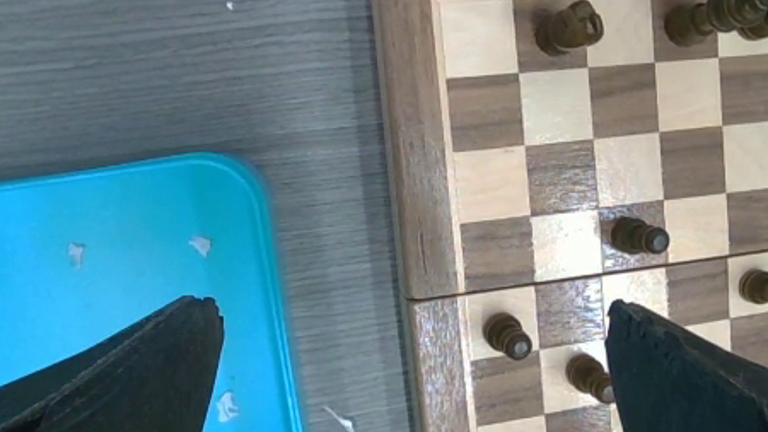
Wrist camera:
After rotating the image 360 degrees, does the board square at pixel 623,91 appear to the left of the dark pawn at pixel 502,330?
no
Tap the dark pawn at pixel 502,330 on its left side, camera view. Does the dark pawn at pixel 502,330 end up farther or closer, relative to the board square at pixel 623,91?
closer
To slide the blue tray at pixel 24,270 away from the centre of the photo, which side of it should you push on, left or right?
right
